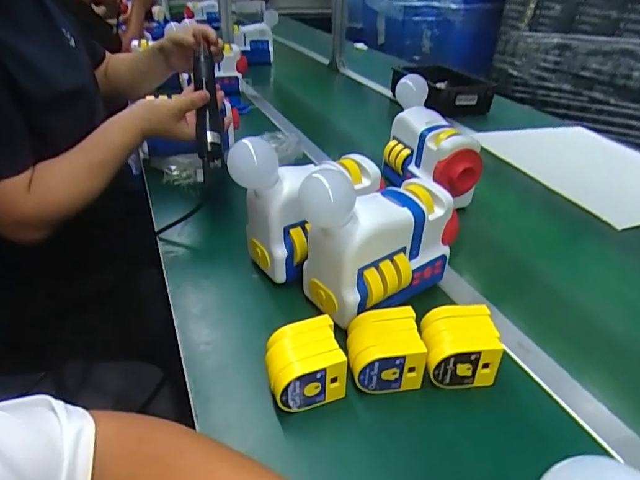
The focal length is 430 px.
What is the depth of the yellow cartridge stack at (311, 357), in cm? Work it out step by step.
Edges: (292, 322), (318, 406)
True span ≈ 9.3 cm
Span in pixels = sqrt((318 - 292)^2 + (406 - 322)^2) = 88 px
Depth = focal length * true span / span in pixels = 430 * 9.3 / 88 = 45.4 cm
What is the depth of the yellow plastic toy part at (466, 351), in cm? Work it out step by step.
Edges: (424, 344), (502, 344)
True span ≈ 8.8 cm
Span in pixels = 502 - 424 = 78 px
Depth = focal length * true span / span in pixels = 430 * 8.8 / 78 = 48.5 cm
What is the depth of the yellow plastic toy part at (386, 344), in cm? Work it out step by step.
Edges: (386, 308), (386, 393)
True span ≈ 9.5 cm
Span in pixels = 393 - 308 = 85 px
Depth = focal length * true span / span in pixels = 430 * 9.5 / 85 = 48.1 cm
